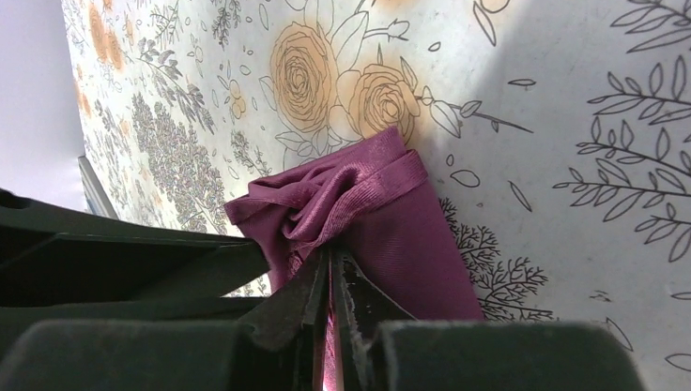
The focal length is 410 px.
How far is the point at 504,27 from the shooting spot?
92mm

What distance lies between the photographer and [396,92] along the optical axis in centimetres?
11.9

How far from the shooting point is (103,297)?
0.429ft

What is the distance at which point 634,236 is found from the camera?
0.275 ft

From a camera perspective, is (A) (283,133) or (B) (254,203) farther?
(A) (283,133)

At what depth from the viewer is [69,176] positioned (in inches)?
23.14

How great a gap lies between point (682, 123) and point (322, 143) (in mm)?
103

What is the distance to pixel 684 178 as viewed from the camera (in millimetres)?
75

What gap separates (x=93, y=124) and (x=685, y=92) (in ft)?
1.662

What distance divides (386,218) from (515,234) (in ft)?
0.112

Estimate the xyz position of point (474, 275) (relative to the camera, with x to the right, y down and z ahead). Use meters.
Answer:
(0.036, 0.023, 0.116)

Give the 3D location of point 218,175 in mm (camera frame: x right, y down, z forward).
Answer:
(-72, -11, 226)

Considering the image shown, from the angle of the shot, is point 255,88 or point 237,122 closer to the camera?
point 255,88

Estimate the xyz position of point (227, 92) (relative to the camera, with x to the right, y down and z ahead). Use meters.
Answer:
(-0.056, -0.049, 0.193)

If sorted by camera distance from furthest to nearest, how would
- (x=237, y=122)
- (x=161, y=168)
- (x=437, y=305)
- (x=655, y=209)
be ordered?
(x=161, y=168) > (x=237, y=122) > (x=437, y=305) > (x=655, y=209)

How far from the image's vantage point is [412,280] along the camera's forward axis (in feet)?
0.386

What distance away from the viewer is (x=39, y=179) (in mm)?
558

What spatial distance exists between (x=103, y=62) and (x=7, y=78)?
209mm

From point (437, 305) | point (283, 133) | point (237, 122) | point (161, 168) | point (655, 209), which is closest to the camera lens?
point (655, 209)

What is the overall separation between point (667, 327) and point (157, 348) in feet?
0.319

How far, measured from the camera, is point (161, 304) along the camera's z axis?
0.361 ft

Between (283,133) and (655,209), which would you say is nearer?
(655,209)
